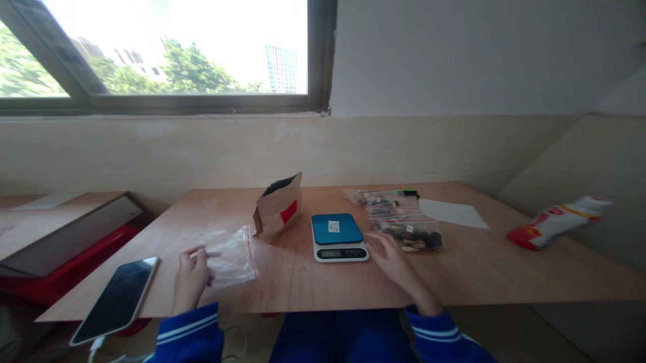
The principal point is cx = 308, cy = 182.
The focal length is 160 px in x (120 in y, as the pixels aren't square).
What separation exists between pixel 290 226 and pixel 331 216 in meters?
0.14

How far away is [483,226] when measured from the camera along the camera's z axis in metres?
0.49

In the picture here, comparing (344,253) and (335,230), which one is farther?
(335,230)

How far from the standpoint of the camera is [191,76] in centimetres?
361.4

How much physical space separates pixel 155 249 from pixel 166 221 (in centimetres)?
13.5

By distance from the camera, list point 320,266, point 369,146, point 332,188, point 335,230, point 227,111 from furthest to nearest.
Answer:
point 332,188 > point 369,146 > point 227,111 > point 335,230 > point 320,266

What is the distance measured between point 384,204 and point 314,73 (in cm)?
57.2

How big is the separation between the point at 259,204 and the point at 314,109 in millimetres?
441

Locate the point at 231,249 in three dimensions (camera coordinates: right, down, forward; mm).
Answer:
(-172, 200, 361)

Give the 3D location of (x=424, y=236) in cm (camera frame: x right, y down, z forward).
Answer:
(30.3, 18.8, 41.9)

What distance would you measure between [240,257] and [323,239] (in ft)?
0.66

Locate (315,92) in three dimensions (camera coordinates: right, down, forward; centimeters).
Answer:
(2.3, -36.6, 49.2)

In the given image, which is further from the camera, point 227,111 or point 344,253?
point 227,111

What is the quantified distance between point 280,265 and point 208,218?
33.5 centimetres

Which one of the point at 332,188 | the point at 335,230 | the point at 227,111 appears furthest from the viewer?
the point at 332,188

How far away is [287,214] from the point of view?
421mm

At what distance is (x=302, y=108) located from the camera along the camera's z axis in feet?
1.72

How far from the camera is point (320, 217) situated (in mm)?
503

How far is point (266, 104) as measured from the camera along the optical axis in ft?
1.76

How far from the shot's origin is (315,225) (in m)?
0.47

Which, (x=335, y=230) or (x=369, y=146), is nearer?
(x=335, y=230)

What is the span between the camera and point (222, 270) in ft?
1.08

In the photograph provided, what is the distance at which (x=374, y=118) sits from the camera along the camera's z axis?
55.1cm
